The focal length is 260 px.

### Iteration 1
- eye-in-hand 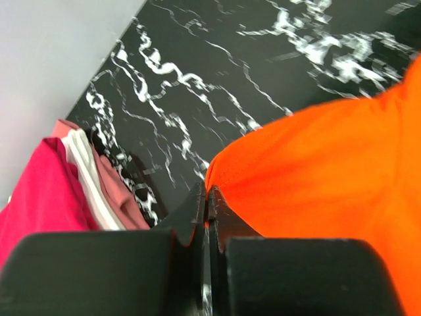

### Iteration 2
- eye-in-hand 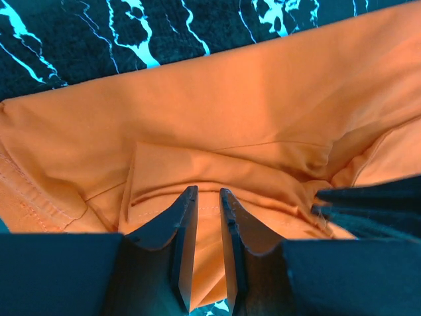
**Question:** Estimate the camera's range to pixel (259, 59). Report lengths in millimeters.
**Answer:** 187 mm

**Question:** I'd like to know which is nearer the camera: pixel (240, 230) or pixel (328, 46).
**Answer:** pixel (240, 230)

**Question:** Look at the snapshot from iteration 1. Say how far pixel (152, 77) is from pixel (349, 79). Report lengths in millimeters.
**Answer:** 226 mm

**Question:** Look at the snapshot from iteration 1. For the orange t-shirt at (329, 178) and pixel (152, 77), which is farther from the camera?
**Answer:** pixel (152, 77)

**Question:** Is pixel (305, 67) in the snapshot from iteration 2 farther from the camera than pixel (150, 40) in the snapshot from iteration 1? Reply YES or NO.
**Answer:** NO

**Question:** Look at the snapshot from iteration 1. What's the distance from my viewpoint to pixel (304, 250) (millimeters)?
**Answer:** 34 mm

